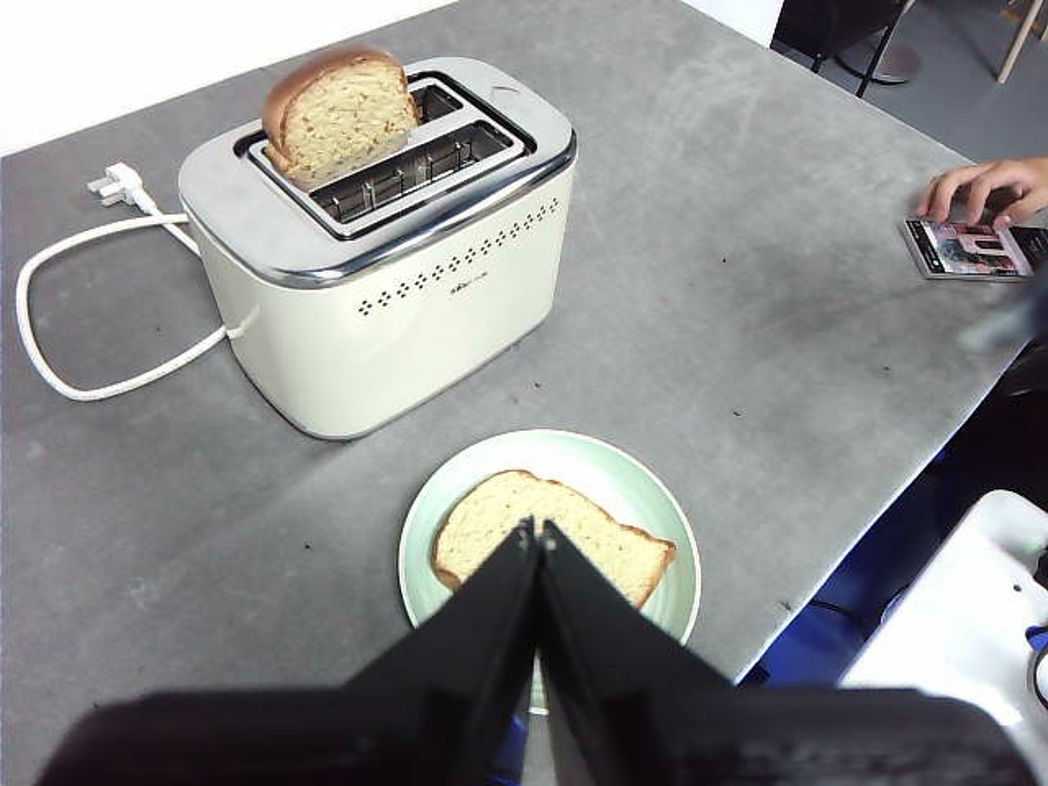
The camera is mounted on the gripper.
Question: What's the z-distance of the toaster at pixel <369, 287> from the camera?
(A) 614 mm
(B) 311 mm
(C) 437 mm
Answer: C

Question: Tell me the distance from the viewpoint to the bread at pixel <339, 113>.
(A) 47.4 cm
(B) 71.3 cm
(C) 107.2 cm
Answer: A

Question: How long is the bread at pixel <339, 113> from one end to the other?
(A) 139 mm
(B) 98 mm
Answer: B

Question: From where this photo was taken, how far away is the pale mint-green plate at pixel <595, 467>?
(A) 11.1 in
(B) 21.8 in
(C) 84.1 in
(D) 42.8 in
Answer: B

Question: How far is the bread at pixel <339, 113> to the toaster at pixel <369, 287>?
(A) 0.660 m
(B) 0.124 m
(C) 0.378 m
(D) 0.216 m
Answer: B

